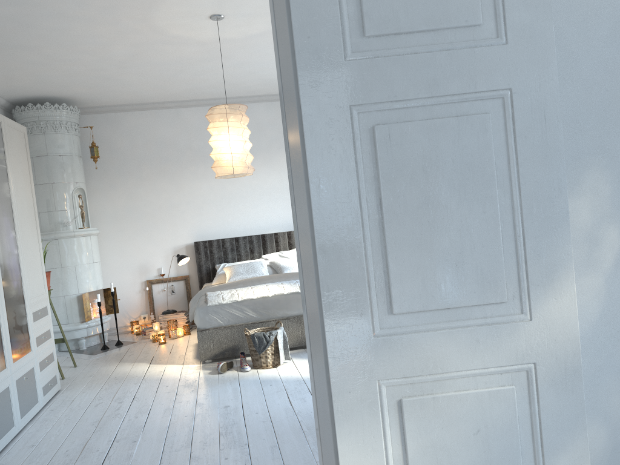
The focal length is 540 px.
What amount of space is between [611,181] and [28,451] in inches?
132

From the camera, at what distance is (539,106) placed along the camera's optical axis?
4.54 ft

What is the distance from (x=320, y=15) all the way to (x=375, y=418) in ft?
3.44

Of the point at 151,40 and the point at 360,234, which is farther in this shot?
the point at 151,40

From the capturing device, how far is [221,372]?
4417 mm

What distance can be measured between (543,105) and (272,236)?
18.4ft

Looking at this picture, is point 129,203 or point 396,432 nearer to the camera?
point 396,432

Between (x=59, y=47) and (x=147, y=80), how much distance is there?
51.0 inches

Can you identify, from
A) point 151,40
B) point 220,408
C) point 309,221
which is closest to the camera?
point 309,221

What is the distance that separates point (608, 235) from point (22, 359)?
367 cm

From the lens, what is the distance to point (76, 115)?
6145 mm

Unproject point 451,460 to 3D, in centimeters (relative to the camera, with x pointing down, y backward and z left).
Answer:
(58, -142, -38)

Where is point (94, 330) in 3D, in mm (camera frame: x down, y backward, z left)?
(992, -6058, 2429)

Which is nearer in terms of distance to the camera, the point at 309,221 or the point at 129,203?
the point at 309,221

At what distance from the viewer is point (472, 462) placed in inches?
56.1

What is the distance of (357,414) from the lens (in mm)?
1412

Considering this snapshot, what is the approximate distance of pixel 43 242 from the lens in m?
5.87

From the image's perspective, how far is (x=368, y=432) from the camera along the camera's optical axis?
141 centimetres

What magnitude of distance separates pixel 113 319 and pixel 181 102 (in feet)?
9.39

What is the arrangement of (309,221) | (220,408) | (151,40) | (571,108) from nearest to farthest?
(309,221)
(571,108)
(220,408)
(151,40)

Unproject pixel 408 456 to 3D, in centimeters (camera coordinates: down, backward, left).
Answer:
(57, -142, -26)

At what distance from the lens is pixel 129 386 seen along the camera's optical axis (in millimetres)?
4343

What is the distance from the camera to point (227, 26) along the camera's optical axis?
4379mm
